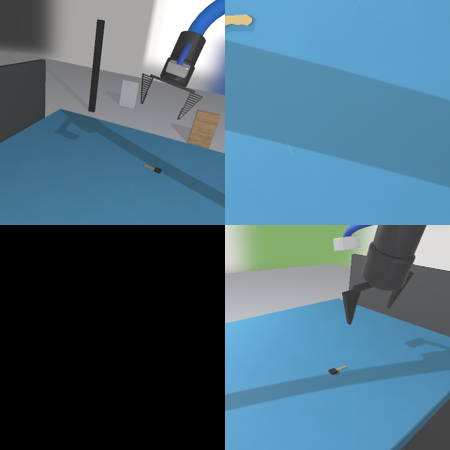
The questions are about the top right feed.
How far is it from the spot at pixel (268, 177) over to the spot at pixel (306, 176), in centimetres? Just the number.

2.6

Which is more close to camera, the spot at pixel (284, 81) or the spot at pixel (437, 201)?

spot at pixel (284, 81)

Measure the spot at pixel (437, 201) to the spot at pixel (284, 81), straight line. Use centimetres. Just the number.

14.0

